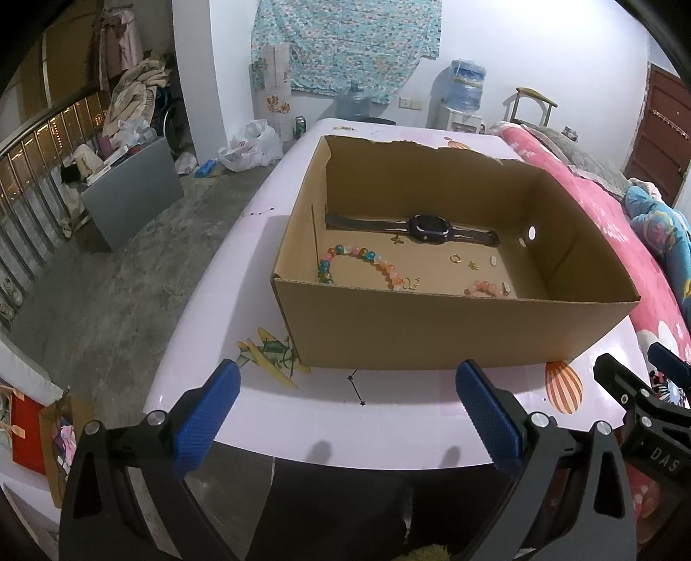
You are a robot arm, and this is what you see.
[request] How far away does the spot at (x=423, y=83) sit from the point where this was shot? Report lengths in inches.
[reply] Depth: 56.4 in.
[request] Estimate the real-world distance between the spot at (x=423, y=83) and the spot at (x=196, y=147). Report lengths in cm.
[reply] ~166.1 cm
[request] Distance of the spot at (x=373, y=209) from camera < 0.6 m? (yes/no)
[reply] yes
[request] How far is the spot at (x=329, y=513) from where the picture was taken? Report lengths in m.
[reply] Its depth is about 0.160 m.
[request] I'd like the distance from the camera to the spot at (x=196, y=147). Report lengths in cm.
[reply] 140.0 cm.
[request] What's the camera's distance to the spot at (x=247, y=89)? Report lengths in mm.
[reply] Depth: 1395 mm.
